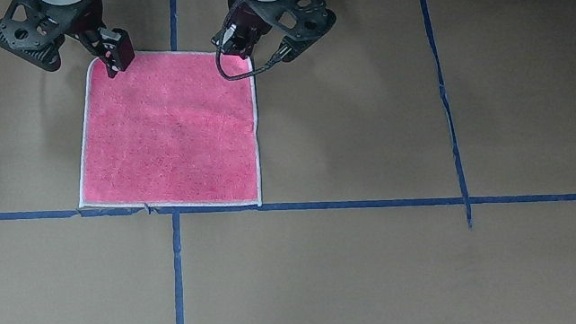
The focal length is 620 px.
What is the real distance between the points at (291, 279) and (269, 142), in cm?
19.4
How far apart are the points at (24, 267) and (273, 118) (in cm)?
39.0
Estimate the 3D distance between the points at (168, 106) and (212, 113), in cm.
6.3
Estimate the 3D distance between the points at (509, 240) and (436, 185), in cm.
11.7
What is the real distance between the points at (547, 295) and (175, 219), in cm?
49.5
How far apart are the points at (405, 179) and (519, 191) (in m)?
0.159
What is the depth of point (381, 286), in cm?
80.5
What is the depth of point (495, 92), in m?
0.930
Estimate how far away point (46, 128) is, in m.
0.876
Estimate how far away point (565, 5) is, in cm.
100.7
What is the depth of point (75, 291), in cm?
78.3
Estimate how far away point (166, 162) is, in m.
0.857
